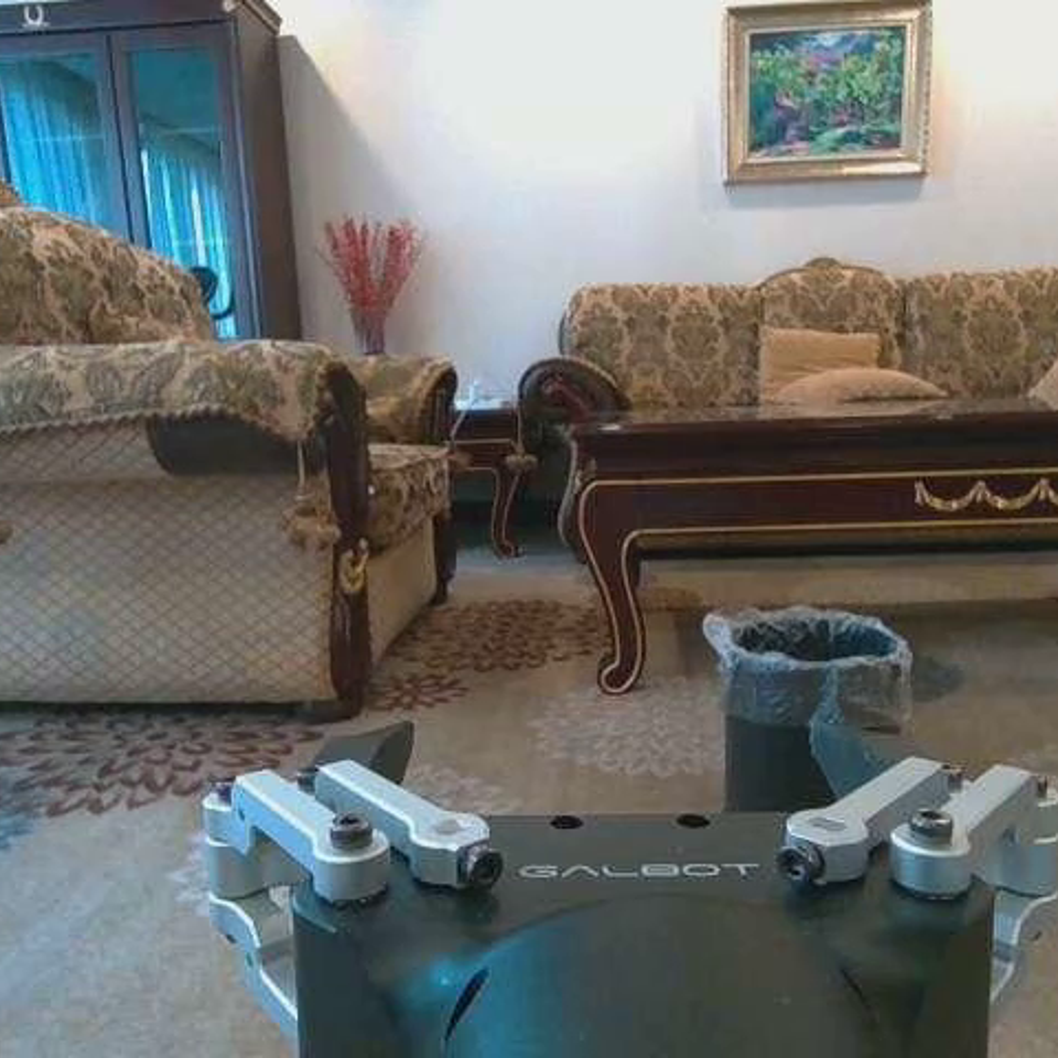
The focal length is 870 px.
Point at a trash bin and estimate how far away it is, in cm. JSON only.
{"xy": [814, 677], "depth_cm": 99.1}
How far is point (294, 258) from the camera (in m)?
3.65
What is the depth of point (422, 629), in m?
2.17
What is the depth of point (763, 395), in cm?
313.7
